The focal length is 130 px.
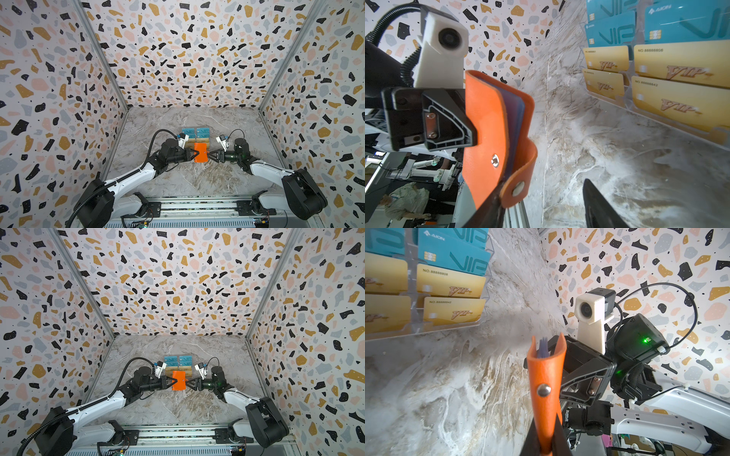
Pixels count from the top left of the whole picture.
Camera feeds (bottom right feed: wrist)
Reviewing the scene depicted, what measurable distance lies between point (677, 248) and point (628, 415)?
60.3 cm

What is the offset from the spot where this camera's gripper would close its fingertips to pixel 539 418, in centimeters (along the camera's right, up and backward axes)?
(-0.2, 1.6, 2.7)

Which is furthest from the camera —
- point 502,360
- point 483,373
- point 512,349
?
point 512,349

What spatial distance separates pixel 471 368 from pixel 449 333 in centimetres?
6.5

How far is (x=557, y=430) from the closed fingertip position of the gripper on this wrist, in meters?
0.021

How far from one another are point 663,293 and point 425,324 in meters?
0.767

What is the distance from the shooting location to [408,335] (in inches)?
6.70

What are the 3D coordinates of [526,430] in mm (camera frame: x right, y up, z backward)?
(-45, -183, -304)

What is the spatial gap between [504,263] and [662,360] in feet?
2.447

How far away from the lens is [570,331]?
72.3 cm

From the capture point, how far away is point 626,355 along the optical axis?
0.727ft

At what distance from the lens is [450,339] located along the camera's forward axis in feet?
0.691

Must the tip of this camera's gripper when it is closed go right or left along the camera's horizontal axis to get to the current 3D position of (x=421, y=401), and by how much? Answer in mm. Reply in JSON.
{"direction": "left", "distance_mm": 162}

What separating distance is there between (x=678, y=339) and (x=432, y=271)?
0.799m

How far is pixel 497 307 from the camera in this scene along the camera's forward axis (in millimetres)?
308

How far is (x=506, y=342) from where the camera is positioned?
0.308m

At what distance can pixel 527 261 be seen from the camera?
46.6 centimetres

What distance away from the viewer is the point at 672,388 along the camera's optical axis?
0.262m

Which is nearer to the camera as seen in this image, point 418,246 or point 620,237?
point 418,246

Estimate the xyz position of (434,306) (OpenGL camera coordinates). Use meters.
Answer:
(-0.147, 0.051, -0.169)

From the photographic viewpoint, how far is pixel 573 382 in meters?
0.154

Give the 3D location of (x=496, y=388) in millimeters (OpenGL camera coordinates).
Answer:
(-99, -77, -262)

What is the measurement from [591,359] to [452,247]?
0.735ft

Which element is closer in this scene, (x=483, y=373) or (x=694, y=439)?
(x=483, y=373)

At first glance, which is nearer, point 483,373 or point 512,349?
point 483,373

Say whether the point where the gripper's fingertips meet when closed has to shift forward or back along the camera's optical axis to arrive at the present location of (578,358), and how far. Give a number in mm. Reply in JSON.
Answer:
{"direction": "forward", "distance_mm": 103}

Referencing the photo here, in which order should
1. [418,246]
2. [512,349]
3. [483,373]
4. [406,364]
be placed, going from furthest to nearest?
[512,349]
[483,373]
[406,364]
[418,246]
